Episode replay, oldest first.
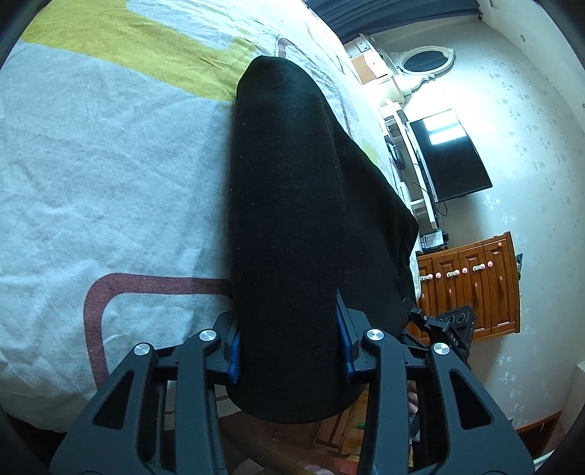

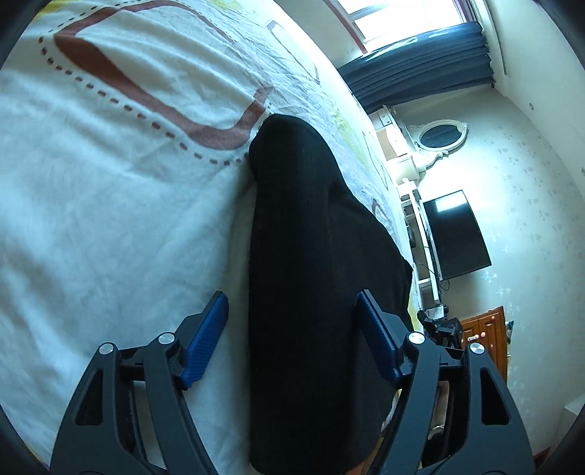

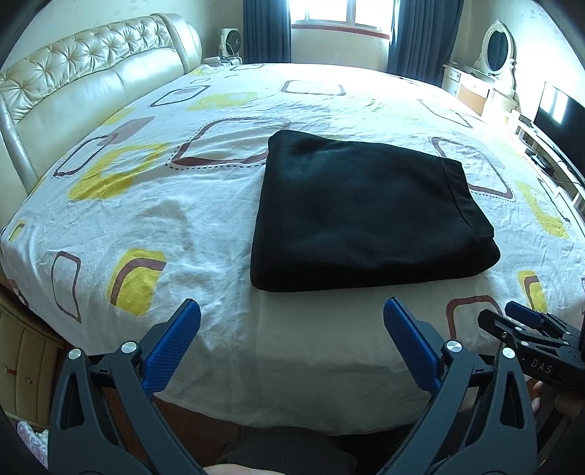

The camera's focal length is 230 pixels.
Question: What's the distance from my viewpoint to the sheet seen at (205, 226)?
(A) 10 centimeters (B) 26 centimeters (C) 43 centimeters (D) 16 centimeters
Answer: (B)

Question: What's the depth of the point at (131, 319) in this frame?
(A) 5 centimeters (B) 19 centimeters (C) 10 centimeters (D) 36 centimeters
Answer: (B)

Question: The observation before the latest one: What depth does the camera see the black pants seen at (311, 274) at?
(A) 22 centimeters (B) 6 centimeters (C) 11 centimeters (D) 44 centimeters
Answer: (C)

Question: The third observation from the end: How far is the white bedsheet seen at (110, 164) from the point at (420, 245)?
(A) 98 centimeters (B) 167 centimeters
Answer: (B)

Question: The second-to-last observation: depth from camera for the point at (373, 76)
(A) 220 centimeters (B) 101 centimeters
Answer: (A)

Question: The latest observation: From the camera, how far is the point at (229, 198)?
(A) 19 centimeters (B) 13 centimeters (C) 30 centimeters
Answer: (C)

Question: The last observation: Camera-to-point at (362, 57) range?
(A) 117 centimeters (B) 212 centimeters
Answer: (B)

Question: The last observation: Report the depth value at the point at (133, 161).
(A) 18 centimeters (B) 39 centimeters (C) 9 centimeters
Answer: (B)

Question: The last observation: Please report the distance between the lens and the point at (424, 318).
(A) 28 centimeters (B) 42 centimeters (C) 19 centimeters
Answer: (C)

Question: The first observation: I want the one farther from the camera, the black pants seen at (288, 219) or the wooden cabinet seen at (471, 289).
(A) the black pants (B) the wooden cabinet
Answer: (B)

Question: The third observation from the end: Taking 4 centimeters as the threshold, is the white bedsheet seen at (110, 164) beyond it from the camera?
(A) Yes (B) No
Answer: (A)

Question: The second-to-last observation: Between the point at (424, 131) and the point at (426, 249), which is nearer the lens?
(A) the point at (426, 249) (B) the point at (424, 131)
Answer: (A)

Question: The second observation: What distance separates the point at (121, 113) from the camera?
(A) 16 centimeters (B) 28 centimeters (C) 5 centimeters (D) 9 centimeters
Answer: (D)

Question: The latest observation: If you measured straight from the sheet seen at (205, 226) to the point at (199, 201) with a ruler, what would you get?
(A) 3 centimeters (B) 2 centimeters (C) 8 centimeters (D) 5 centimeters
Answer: (D)

